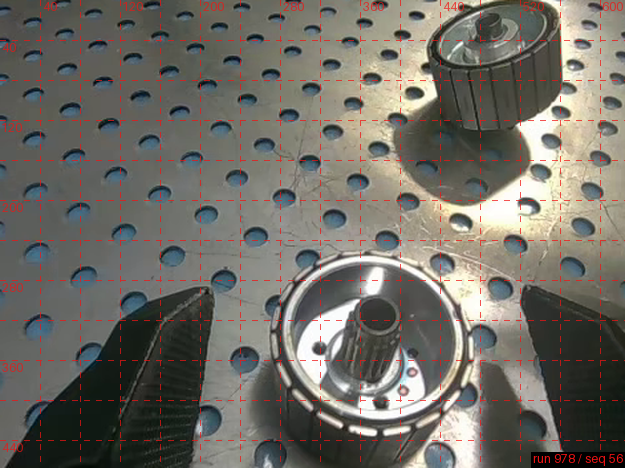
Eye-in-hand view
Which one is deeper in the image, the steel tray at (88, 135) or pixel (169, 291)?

The steel tray at (88, 135)

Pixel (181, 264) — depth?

12.5 cm

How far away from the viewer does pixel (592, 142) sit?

15.9 cm

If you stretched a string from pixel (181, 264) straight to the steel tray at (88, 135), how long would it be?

5.6 cm

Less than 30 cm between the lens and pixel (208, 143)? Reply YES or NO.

YES

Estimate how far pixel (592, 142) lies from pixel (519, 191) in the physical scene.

3.5 cm

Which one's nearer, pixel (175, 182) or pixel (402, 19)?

Pixel (175, 182)

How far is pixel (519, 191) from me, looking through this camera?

14.5 cm

